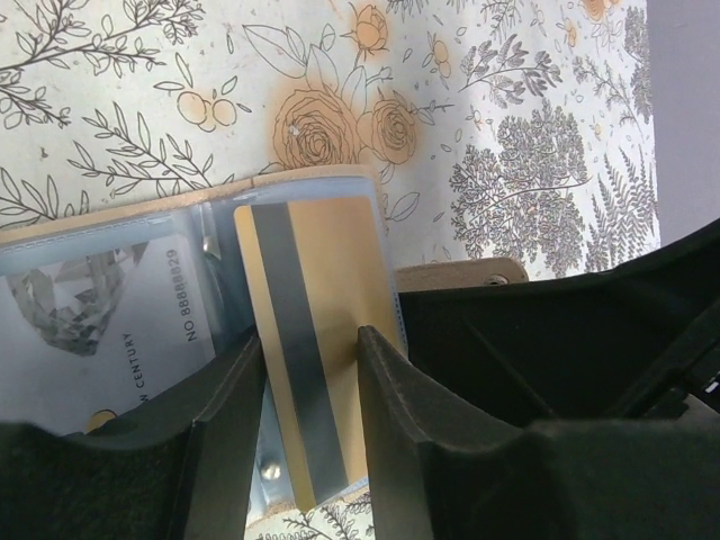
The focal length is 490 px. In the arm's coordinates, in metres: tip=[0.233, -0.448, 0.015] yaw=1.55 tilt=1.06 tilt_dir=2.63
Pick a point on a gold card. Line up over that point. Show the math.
Gold card: pixel (318, 253)
Spot straight below the gripper: (312, 335)
Gap right in the picture ≈ -0.002 m
Gap up in the picture ≈ 0.026 m
Picture right, in the arm's axes = (cos(yaw), sin(yaw)) = (cos(1.55), sin(1.55)) = (0.021, 1.000)
Picture up, in the arm's axes = (-sin(yaw), cos(yaw)) = (-1.000, 0.021)
Move = gap right × picture right + gap up × picture up = -0.002 × (0.021, 1.000) + 0.026 × (-1.000, 0.021) = (-0.026, -0.001) m
Target = tip + move = (0.233, -0.448) + (-0.026, -0.001) = (0.207, -0.449) m
Length of the move = √((-0.026)² + (-0.001)²) = 0.026 m
Lined up to begin with (within 0.02 m)? 0.026 ≥ 0.02, so no
